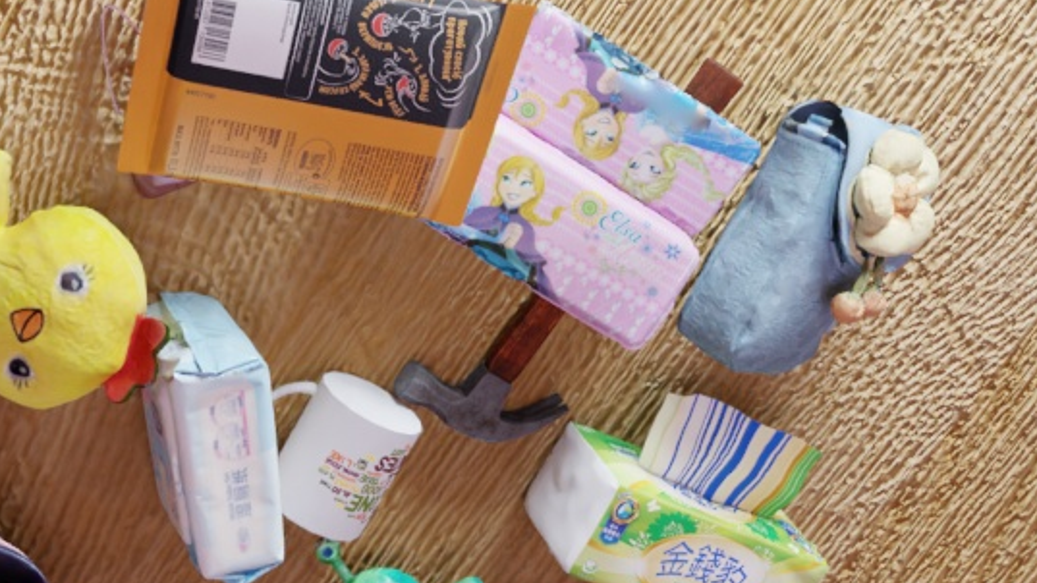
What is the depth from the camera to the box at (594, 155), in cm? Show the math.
Opposite edges: (526, 32), (753, 167)
Real size across the line of sight ~ 16.9 cm
Size in pixels = sqrt((753 - 526)**2 + (167 - 32)**2) = 264 px
Focal length ~ 1770 px
Distance from the camera = focal length * real size / size in pixels = 1770 * 16.9 / 264 = 113.3 cm
